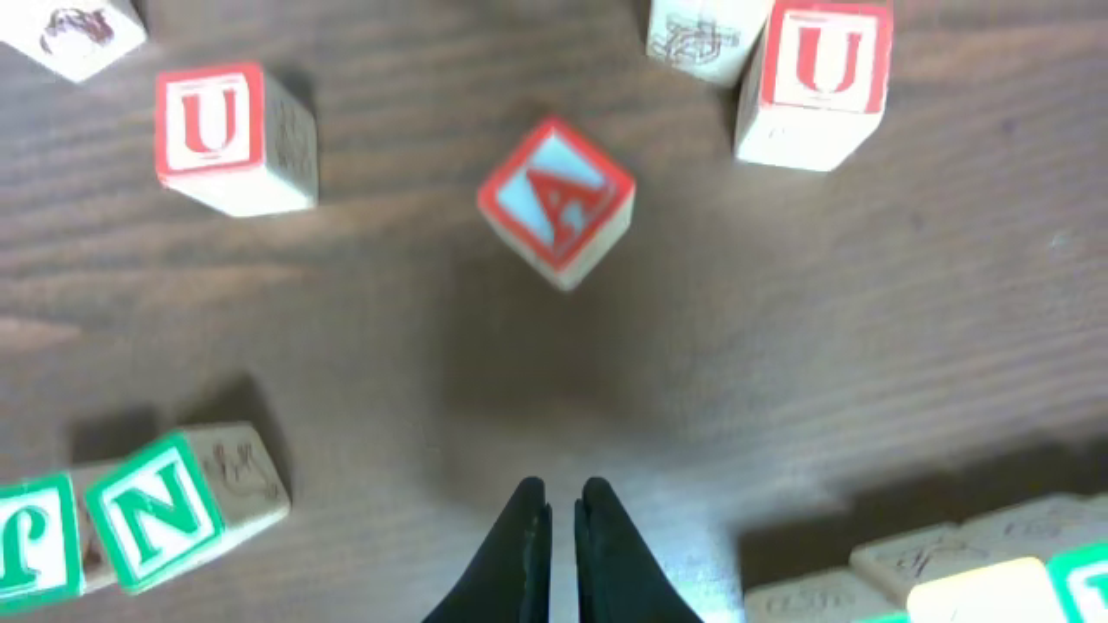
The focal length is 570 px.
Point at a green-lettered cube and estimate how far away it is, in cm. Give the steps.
Pixel: (194, 494)
Edge pixels: (156, 443), (213, 557)
Span in the image = √((213 − 156)² + (557 − 443)²) = 127 px
True span ≈ 3.2 cm
Distance = focal length × true span ÷ span in the image = 570 × 3.2 ÷ 127 = 14.4 cm
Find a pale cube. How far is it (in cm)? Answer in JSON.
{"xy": [702, 37], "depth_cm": 15.4}
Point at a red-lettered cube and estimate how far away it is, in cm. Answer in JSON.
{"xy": [818, 80], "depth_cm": 13.7}
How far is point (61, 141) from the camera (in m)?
0.19
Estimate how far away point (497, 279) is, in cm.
16.8
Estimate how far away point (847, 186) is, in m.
0.16
